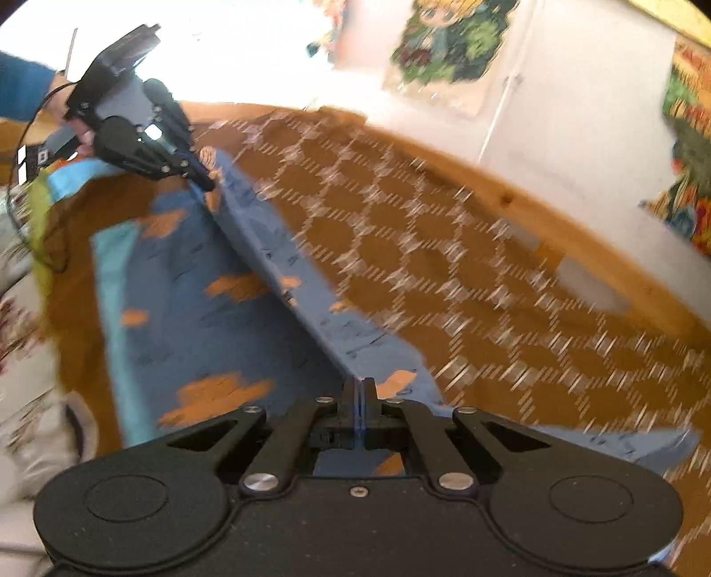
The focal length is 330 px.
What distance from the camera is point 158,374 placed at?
0.255 meters

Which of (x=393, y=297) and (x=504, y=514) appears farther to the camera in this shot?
(x=393, y=297)

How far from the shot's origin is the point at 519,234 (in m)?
0.486

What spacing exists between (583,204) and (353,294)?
1.370 ft

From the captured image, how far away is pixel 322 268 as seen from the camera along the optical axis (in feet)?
1.337

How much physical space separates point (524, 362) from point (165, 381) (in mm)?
359

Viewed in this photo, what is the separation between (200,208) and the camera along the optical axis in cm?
38.2

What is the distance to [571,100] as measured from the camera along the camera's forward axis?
40.2 centimetres

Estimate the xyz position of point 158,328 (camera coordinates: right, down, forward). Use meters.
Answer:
(-0.200, 0.020, 0.291)

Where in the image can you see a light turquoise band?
[113, 302]

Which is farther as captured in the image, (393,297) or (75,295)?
(393,297)

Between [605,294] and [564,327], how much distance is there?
0.119 m

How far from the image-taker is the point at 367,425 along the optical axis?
0.092 metres

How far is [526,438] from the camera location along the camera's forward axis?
0.234 ft

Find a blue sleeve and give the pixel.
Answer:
(22, 89)

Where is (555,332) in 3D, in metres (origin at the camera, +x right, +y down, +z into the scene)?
(0.253, 0.031, 0.376)

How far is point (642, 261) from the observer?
39.1 cm

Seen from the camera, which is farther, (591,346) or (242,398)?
(591,346)

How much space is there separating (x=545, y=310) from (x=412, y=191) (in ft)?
0.936
